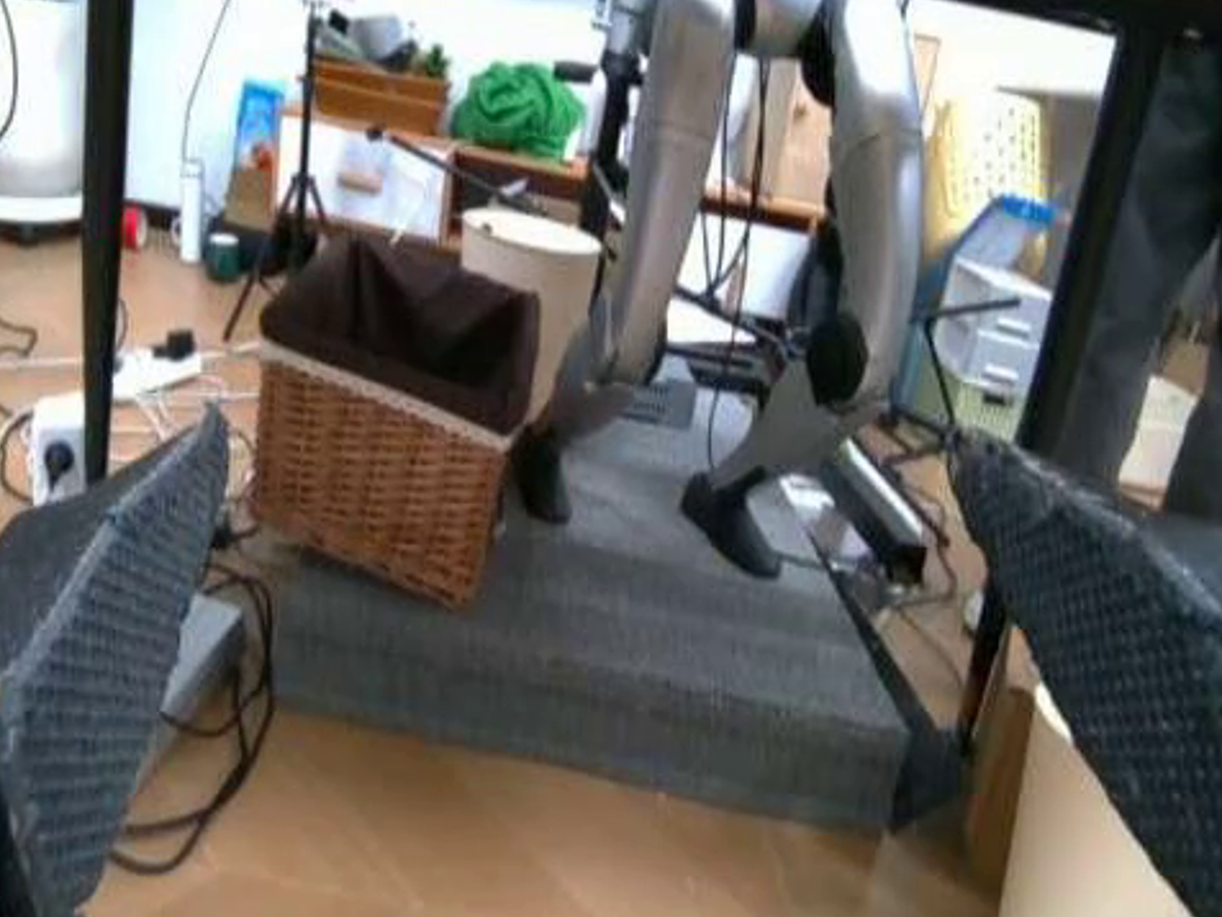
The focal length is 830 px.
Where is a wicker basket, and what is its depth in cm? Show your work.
Location: (383, 481)
Edge pixels: (260, 433), (491, 526)
Apparent size = √((491 − 260)² + (526 − 433)²) = 249 px
Physical size ≈ 28.8 cm
Depth = focal length × physical size ÷ apparent size = 830 × 28.8 ÷ 249 = 96.0 cm
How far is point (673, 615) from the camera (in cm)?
108.9
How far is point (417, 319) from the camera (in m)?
1.319
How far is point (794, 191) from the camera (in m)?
2.320
